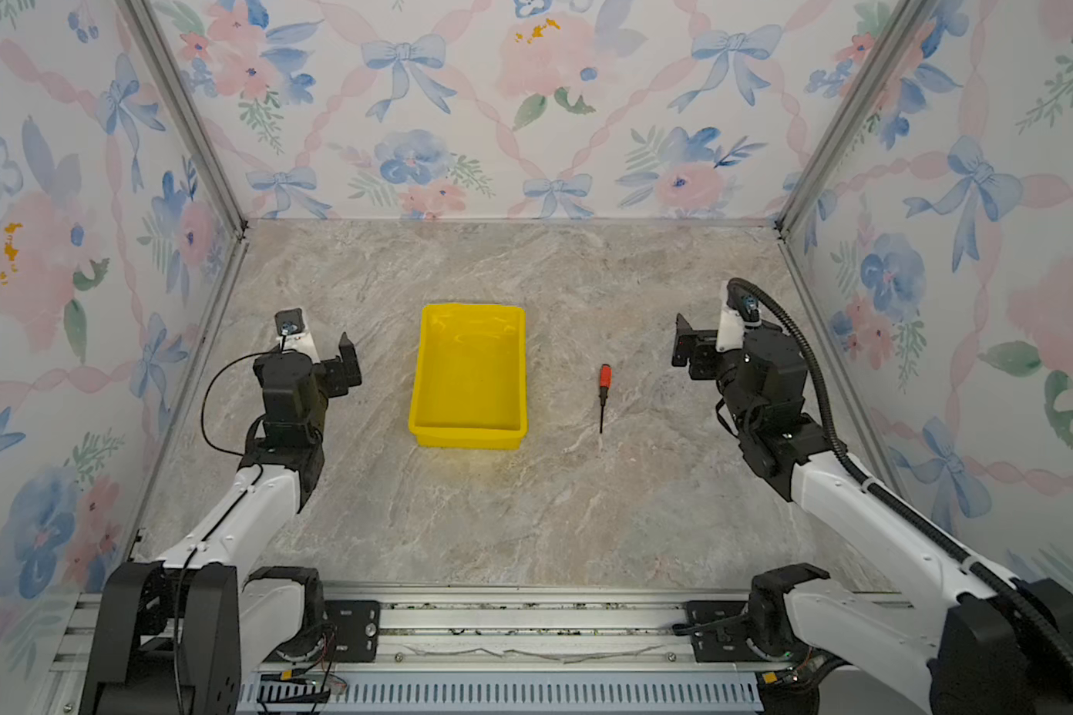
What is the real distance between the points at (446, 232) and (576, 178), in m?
0.290
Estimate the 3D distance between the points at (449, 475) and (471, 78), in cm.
67.3
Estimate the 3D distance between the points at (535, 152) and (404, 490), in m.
0.665
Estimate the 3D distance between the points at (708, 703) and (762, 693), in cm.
7.2
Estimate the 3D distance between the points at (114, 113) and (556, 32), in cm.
69.4
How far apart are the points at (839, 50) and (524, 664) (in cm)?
105.6
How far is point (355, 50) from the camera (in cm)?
96.5
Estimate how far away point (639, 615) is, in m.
0.776
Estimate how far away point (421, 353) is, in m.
0.945
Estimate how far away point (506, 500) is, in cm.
86.8
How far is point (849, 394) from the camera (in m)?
1.009
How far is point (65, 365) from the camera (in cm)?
74.2
